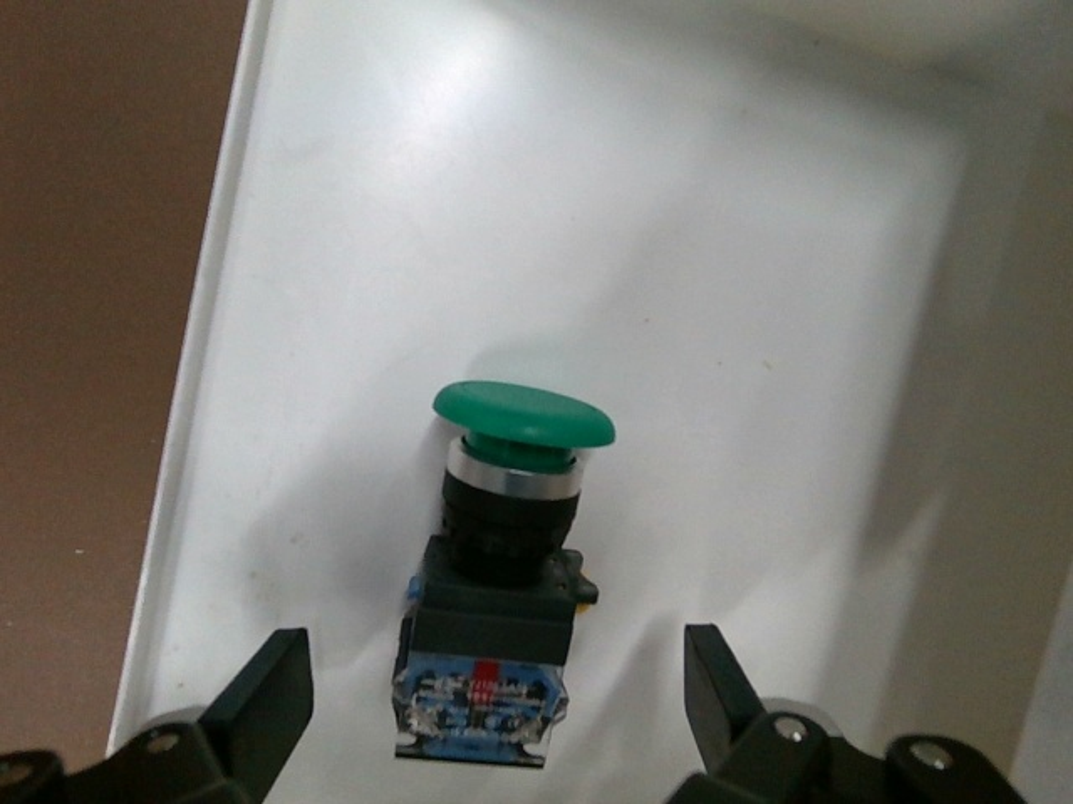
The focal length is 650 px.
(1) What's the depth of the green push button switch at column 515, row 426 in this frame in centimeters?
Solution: Roughly 13 cm
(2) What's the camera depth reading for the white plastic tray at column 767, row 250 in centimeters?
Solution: Roughly 16 cm
